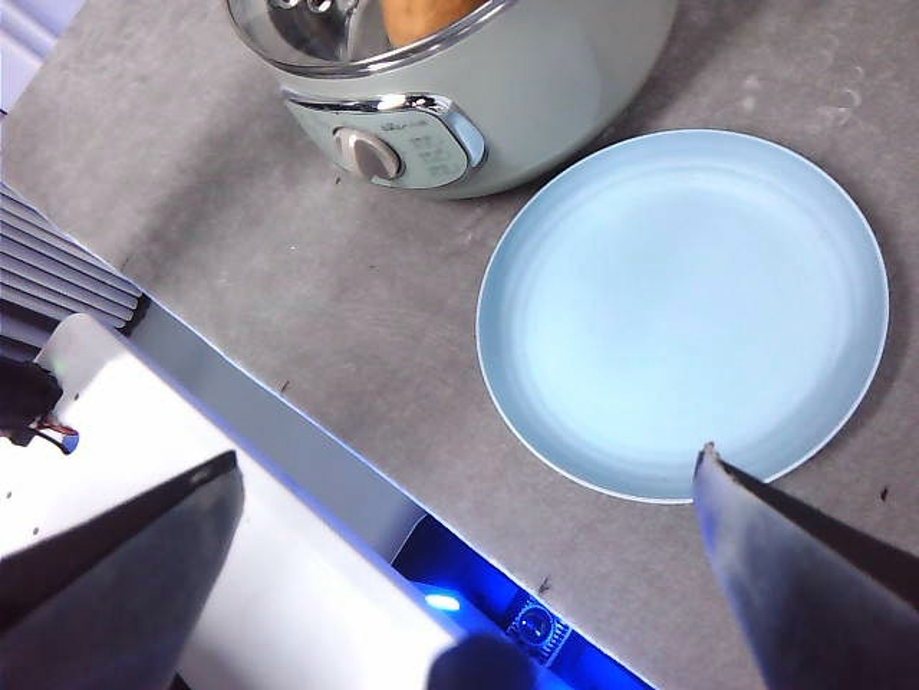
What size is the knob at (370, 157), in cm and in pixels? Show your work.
Actual size ≈ 3.9 cm
Edge pixels: (335, 139), (400, 172)
Apparent size = sqrt((400 - 335)^2 + (172 - 139)^2) = 73 px
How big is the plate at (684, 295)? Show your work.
Actual size ≈ 20.0 cm
Edge pixels: (481, 366), (882, 262)
Apparent size = sqrt((882 - 481)^2 + (366 - 262)^2) = 414 px
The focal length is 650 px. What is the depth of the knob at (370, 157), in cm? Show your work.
Distance from the camera = focal length * actual size / apparent size = 650 * 3.9 / 73 = 34.7 cm
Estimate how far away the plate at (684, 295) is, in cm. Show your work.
Distance from the camera = focal length * actual size / apparent size = 650 * 20.0 / 414 = 31.4 cm
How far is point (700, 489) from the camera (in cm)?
13.0
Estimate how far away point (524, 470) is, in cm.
35.5
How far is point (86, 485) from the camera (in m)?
0.487
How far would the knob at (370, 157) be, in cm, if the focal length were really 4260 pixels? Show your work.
Distance from the camera = focal length * actual size / apparent size = 4260 * 3.9 / 73 = 227.6 cm
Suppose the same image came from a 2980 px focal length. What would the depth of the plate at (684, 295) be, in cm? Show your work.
Distance from the camera = focal length * actual size / apparent size = 2980 * 20.0 / 414 = 144.0 cm
